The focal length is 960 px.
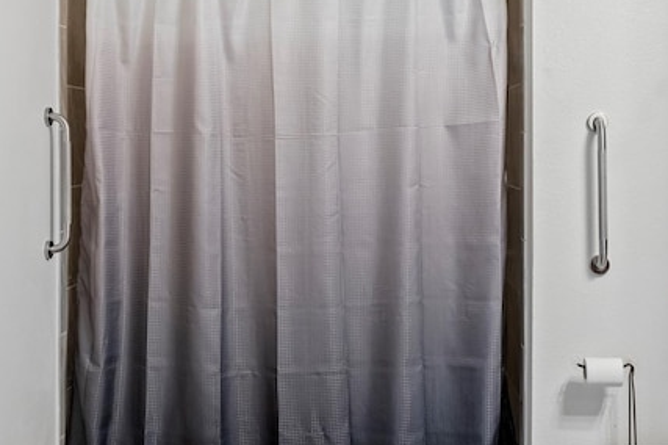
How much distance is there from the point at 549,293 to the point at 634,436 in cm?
47

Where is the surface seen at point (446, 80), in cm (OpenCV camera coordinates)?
(33, -42, 285)

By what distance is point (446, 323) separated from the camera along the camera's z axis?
2.90 meters

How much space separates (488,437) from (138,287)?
45.8 inches

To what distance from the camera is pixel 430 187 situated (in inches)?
113

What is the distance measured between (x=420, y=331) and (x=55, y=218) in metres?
1.14

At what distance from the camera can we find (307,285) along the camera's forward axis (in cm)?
291

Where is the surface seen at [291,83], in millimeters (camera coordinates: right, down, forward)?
(-127, -414, 2869)

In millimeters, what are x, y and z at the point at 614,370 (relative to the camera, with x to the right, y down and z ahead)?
(764, 404, 2649)

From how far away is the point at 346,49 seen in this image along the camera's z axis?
2.88 metres

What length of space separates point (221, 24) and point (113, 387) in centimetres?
117

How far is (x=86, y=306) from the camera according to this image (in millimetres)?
2946

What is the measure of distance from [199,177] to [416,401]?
94cm

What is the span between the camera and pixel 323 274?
2889 millimetres

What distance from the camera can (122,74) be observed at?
9.57ft

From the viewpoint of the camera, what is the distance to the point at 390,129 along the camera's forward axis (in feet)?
9.42

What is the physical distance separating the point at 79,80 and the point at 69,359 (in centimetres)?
90

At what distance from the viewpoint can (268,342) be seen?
2967mm
